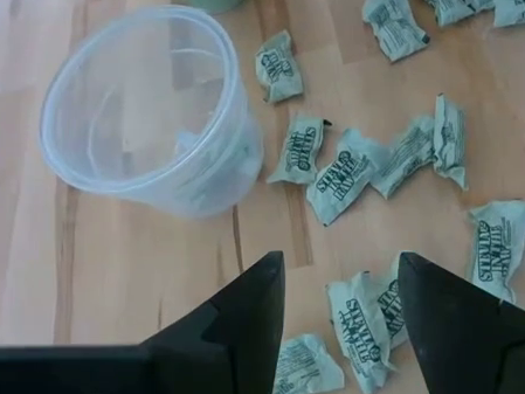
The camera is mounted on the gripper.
After mirroring the image top-to-bottom, which would appear higher, the green-and-white sachet @ (501, 216) or the green packet @ (277, 70)?
The green-and-white sachet
Which object has less sideways clearance from the picture's left border, the green-and-white sachet @ (501, 216) or the green packet @ (277, 70)?
The green packet
If the green-and-white sachet @ (501, 216) stays put and the green packet @ (277, 70) is nudged sideways toward it, is the green packet @ (277, 70) nudged left or right?
Right
